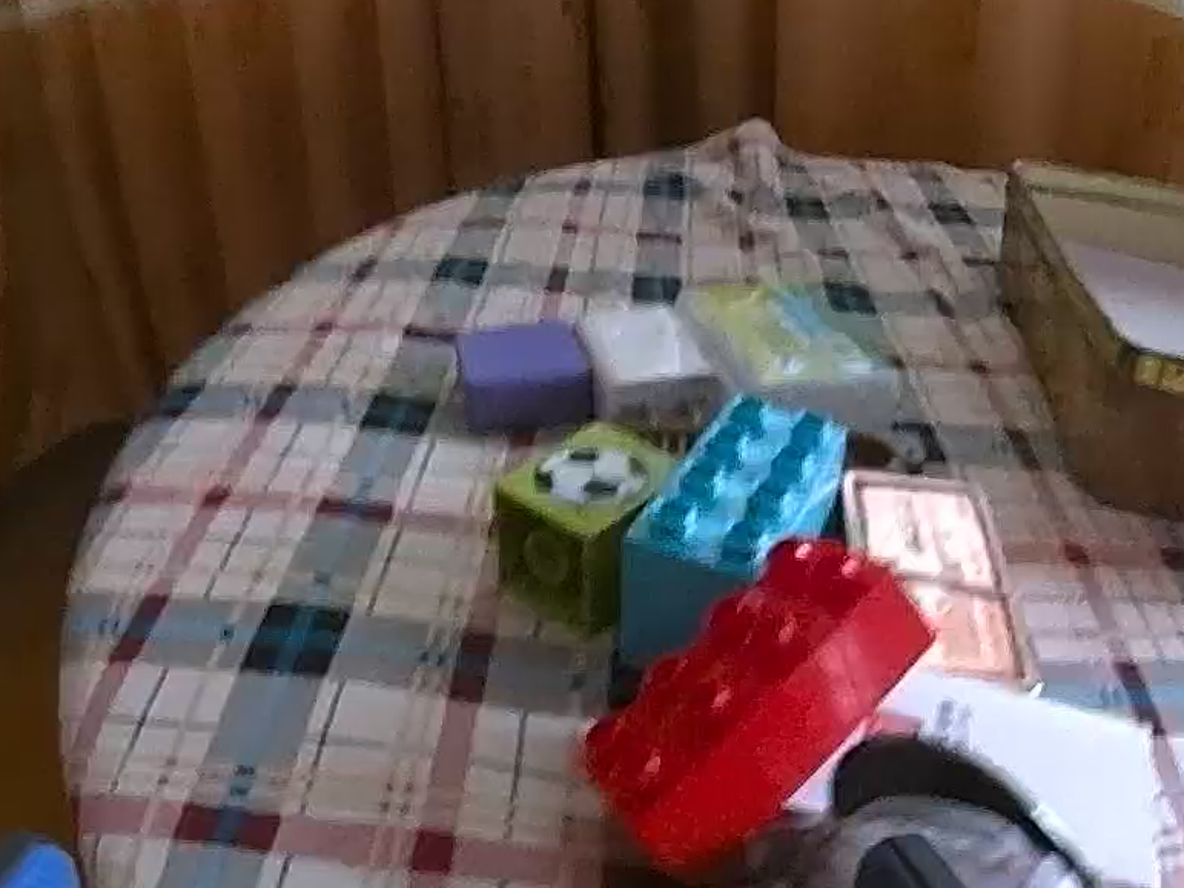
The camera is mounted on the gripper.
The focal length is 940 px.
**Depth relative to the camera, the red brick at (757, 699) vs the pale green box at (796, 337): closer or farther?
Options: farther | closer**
closer

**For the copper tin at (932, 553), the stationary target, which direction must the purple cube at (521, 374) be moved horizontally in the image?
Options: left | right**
right

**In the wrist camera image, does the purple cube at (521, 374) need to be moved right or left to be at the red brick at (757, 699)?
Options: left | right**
right

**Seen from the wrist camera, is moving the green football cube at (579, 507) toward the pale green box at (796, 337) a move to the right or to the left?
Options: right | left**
right

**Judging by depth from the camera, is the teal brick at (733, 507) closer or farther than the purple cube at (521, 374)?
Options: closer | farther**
closer

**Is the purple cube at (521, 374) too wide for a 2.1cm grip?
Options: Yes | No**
Yes

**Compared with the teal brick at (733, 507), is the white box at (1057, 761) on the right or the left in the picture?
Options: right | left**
right

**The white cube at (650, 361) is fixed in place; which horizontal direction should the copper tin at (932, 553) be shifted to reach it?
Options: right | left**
left

